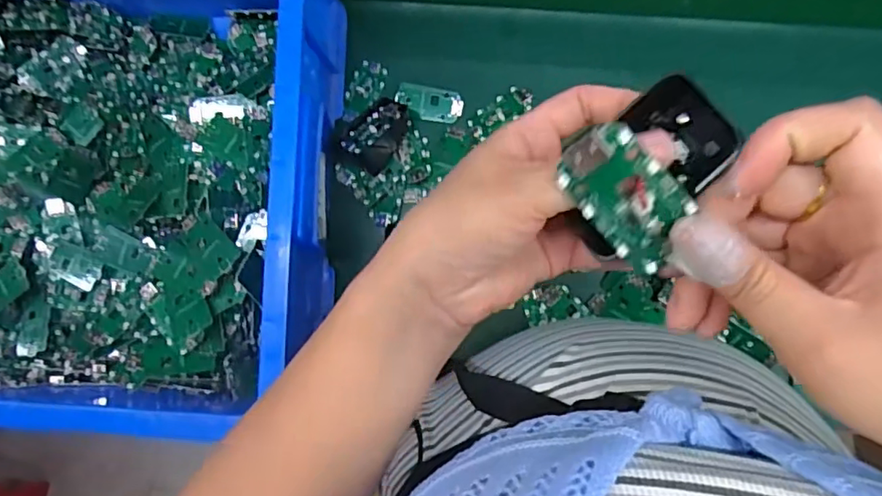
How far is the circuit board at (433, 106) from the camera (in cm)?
55.2
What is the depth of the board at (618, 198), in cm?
20.5
